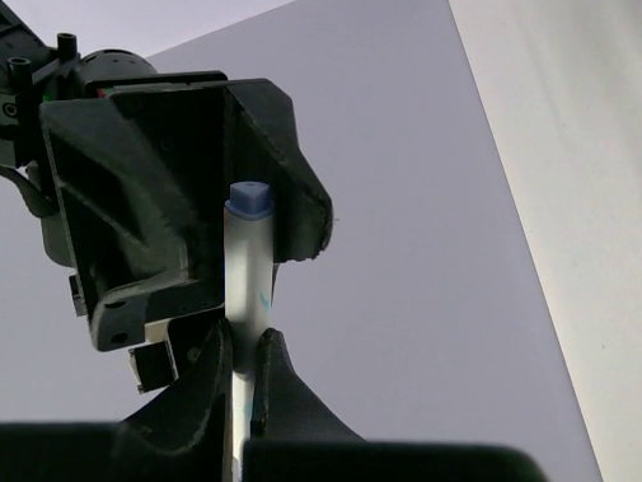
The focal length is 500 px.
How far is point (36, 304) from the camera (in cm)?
78.9
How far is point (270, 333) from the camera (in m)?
0.14
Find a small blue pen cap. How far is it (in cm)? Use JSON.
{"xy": [248, 201], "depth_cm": 11.7}
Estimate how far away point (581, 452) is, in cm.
57.6
